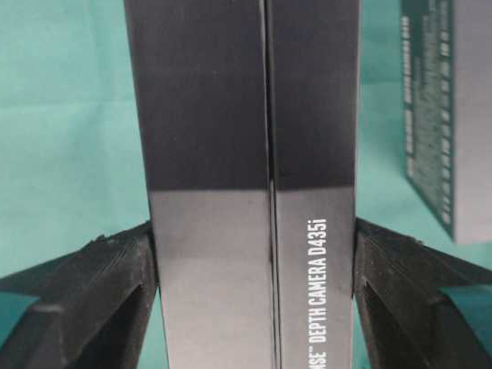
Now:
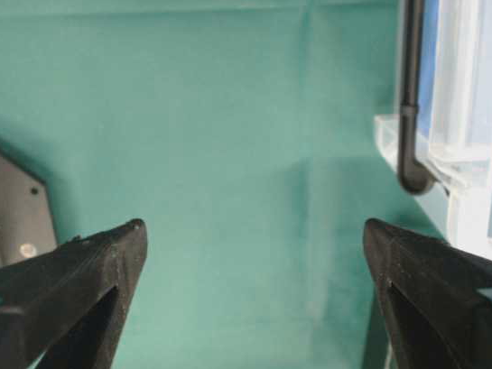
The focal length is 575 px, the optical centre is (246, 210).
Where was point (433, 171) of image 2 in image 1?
out of view
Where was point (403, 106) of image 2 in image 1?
out of view
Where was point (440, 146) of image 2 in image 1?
out of view
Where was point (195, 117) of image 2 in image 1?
out of view
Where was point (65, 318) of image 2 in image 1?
on the gripper
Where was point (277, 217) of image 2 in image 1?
out of view
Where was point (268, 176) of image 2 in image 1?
out of view
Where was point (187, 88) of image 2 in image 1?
out of view
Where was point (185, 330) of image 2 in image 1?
out of view
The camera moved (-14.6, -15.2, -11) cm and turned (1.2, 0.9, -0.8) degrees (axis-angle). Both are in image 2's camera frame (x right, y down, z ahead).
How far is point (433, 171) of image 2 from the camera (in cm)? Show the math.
Match in image 1: out of view, so can't triangulate
Depth ≈ 29.5 cm
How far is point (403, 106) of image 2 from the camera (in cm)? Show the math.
Match in image 1: out of view, so can't triangulate
Depth ≈ 30.3 cm
